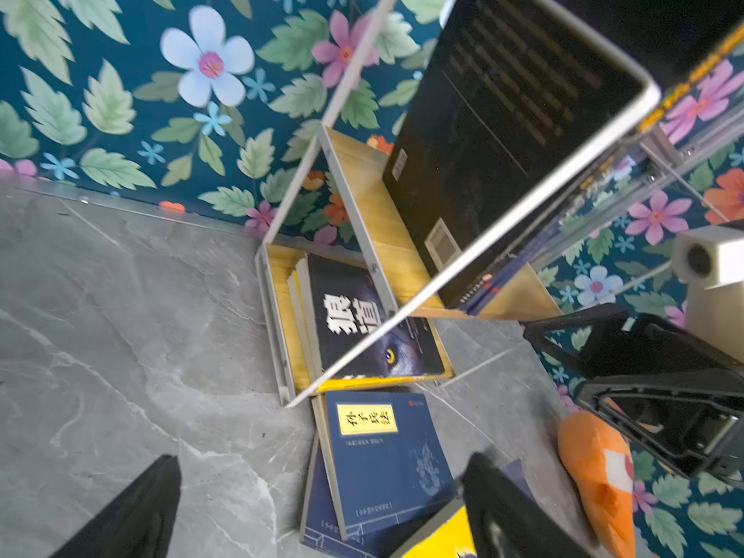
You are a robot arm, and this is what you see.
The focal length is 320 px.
Query: If the camera were rotated 180 degrees about its viewing axis, would the navy book at [389, 474] appear to the left of the gripper?
Result: yes
Query: Turn the image upside down: which of the dark book at [338, 305] or the navy book at [389, 474] would now appear higher?
Result: the navy book
